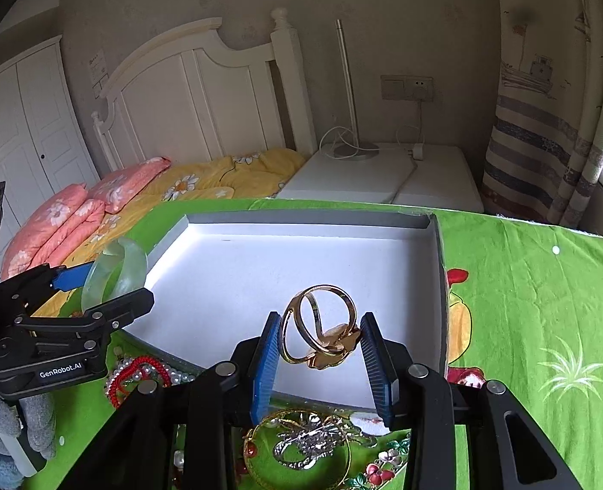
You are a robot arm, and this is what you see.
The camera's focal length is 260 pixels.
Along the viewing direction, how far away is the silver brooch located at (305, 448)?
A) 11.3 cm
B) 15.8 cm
A
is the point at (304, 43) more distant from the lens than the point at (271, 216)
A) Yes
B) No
A
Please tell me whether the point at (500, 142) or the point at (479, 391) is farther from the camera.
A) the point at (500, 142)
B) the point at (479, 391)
A
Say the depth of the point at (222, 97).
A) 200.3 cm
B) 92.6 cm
B
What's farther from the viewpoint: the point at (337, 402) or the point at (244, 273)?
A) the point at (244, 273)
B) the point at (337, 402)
A
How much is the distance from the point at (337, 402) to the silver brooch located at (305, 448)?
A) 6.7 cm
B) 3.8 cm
B
